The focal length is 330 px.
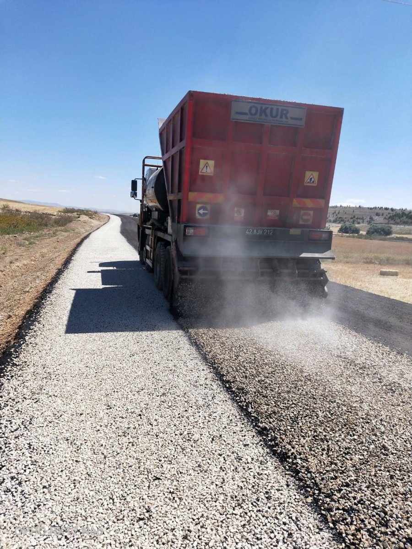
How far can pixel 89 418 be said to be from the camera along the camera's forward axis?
3100 mm

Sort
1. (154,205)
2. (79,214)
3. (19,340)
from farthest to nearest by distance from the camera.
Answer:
(79,214) > (154,205) > (19,340)

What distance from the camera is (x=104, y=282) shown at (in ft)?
28.0

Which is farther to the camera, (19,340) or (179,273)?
(179,273)

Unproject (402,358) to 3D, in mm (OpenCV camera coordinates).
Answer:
(2765, 1185, 4676)

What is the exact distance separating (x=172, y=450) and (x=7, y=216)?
29027mm

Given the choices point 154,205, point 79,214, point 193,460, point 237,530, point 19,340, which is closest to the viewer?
point 237,530

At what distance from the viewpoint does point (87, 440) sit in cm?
281

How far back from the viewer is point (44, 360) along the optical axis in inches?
165

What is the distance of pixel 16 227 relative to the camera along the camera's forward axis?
22453 millimetres

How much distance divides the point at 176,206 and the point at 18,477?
198 inches

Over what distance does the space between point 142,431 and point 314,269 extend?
181 inches

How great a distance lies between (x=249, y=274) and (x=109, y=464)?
4.12 m

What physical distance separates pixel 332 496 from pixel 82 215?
173ft

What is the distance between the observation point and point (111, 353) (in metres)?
4.53

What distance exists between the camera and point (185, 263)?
594cm

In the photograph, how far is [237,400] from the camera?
3469mm

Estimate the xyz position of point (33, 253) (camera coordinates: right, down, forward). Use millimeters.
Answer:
(-7392, -883, 14258)

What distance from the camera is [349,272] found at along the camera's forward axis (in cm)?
1332

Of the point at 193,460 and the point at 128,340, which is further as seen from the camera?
the point at 128,340

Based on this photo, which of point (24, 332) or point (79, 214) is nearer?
point (24, 332)

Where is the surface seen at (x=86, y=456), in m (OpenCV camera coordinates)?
(-0.95, 1.44, 2.63)

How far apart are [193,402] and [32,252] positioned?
13957 millimetres
